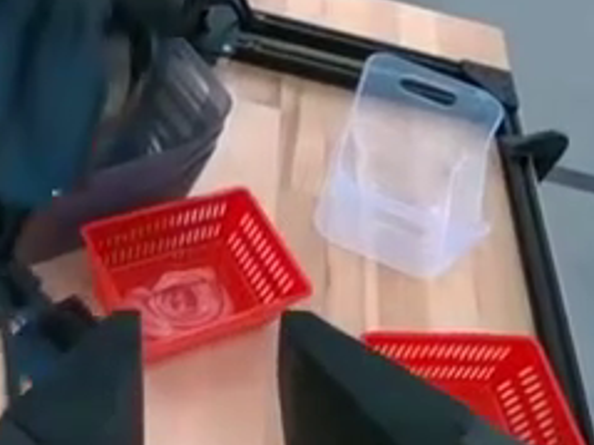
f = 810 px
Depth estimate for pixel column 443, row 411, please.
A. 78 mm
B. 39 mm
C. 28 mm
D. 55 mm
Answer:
A.
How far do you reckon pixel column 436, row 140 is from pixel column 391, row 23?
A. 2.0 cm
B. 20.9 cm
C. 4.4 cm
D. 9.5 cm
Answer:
B.
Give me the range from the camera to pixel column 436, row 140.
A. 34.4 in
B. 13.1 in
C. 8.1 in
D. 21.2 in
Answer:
A.
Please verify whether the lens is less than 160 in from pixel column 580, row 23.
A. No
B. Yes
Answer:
B.
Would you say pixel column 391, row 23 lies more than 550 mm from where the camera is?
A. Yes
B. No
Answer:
A.
